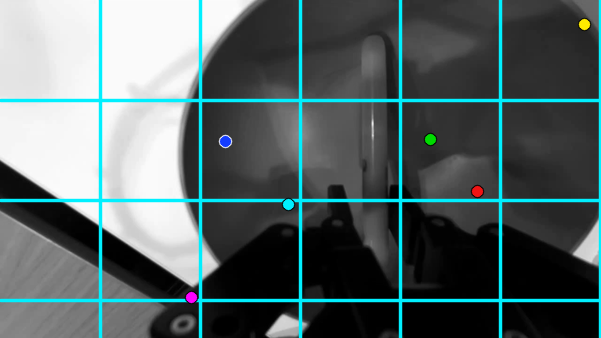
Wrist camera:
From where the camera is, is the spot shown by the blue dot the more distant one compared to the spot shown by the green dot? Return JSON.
{"estimate": false}
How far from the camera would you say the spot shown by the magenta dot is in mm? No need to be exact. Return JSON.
{"estimate_mm": 90}
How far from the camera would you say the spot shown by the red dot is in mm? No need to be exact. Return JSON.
{"estimate_mm": 193}
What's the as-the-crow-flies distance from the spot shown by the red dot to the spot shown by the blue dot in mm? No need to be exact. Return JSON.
{"estimate_mm": 140}
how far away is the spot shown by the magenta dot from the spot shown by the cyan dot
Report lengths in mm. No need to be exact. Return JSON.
{"estimate_mm": 114}
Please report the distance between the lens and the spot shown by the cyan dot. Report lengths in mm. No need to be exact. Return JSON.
{"estimate_mm": 201}
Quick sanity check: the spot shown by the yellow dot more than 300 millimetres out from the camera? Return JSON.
{"estimate": false}
